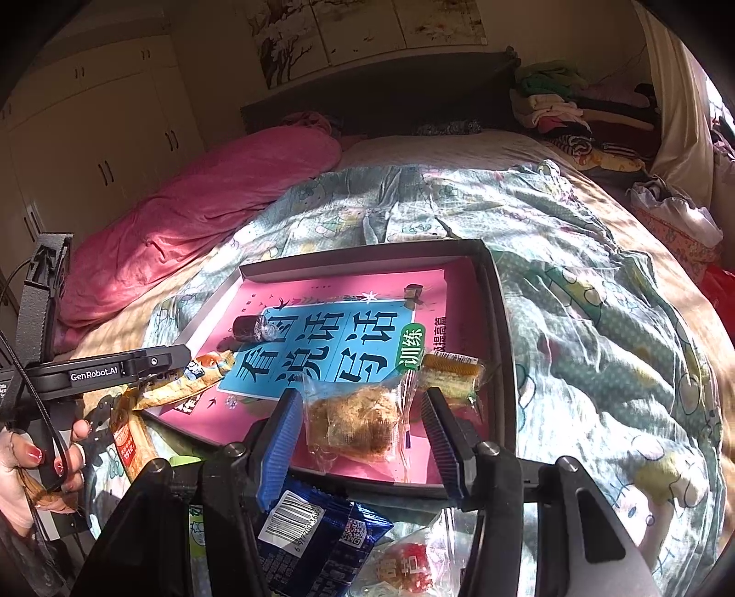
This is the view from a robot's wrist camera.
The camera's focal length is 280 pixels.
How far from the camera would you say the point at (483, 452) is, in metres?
0.071 m
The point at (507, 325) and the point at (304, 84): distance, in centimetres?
239.1 cm
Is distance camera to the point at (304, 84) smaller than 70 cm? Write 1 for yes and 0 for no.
0
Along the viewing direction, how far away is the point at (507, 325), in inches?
6.4 in
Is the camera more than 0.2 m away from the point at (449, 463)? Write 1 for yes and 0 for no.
0
